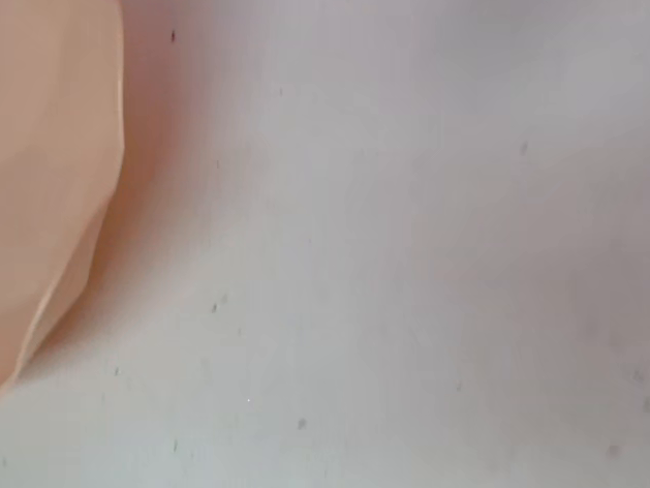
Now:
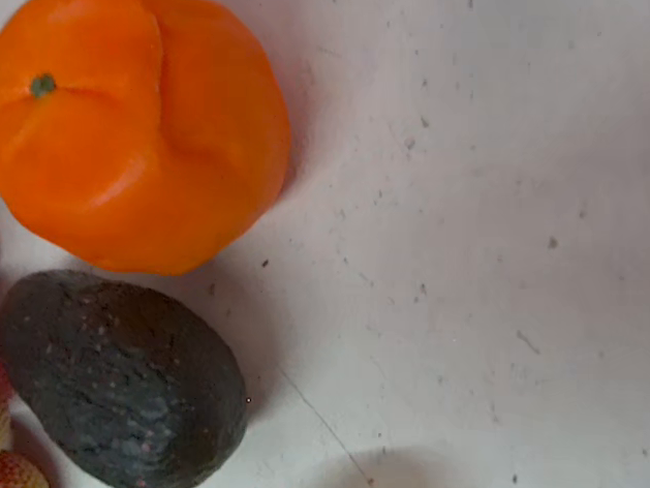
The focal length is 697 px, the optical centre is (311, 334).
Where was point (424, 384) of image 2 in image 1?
out of view
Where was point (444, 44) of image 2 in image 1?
out of view
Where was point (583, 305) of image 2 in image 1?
out of view
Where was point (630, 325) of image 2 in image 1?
out of view
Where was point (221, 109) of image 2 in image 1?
out of view
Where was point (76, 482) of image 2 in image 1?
out of view
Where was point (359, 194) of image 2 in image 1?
out of view
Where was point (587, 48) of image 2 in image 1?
out of view
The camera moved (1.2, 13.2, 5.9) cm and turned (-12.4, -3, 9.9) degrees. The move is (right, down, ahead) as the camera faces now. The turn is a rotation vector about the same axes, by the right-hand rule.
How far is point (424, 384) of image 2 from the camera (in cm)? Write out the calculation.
Same point in image 1: out of view, so can't triangulate
Depth ≈ 18.9 cm
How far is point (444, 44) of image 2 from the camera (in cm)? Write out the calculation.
Same point in image 1: out of view, so can't triangulate
Depth ≈ 18.3 cm
